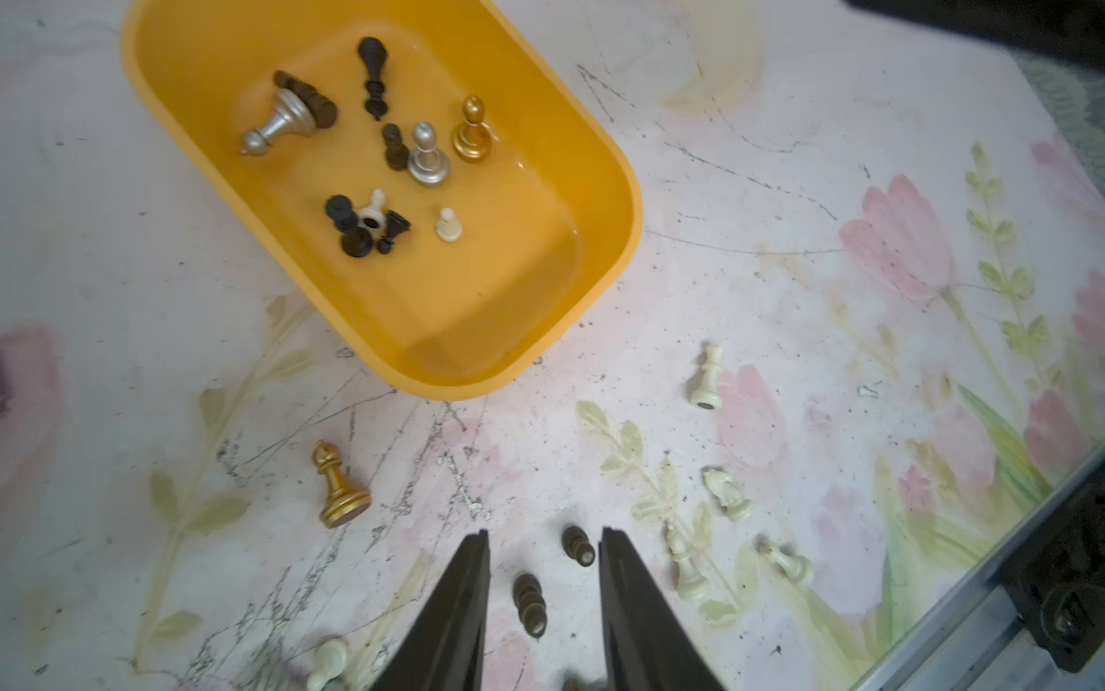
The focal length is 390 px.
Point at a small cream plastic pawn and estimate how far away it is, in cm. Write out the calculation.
Location: (704, 397)
Endpoints: (706, 344), (706, 409)
Span in pixels = 409 − 344 = 65 px
Physical span ≈ 4.2 cm
Distance = focal length × physical span ÷ span in pixels = 390 × 4.2 ÷ 65 = 25.2 cm
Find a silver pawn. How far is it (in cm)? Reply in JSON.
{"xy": [427, 164], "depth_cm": 24.1}
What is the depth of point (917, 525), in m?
0.274
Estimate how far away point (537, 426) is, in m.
0.240
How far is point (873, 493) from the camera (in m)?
0.273
